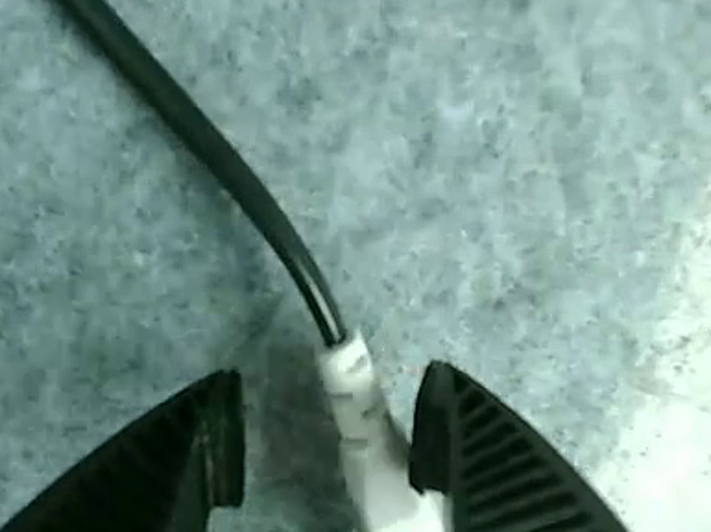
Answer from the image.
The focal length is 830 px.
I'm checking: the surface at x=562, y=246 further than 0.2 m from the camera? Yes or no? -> No
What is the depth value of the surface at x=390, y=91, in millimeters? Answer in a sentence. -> From the lens, the surface at x=390, y=91 is about 122 mm away.
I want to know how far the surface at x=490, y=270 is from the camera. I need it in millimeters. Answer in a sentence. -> In this image, the depth of the surface at x=490, y=270 is roughly 135 mm.
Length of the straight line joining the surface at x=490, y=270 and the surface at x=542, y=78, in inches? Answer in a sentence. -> The surface at x=542, y=78 lies at a distance from the surface at x=490, y=270 of about 1.2 in.
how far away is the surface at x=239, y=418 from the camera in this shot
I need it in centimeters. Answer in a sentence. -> The depth of the surface at x=239, y=418 is 11.8 cm.
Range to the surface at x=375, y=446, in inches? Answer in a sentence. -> The camera sees the surface at x=375, y=446 at a depth of 5.1 in.
